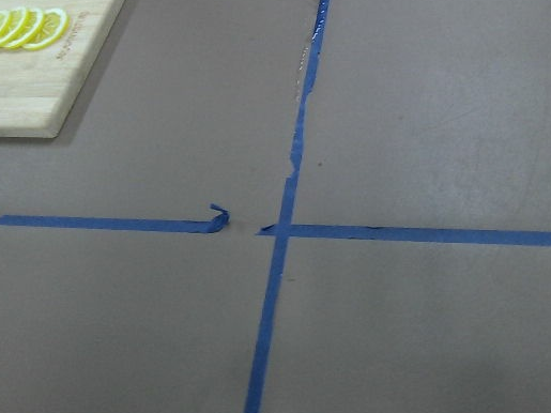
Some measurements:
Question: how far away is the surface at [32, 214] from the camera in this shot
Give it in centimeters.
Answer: The surface at [32, 214] sits about 43.9cm away.

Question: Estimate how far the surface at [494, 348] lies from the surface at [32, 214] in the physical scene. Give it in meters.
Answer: It's about 0.379m.

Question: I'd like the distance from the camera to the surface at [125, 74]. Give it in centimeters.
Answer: Maybe 49.6cm.

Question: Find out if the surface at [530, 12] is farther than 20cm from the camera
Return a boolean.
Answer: true

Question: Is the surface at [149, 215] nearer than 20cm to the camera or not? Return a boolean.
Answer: false

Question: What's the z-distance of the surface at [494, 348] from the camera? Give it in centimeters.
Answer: Around 29.2cm.

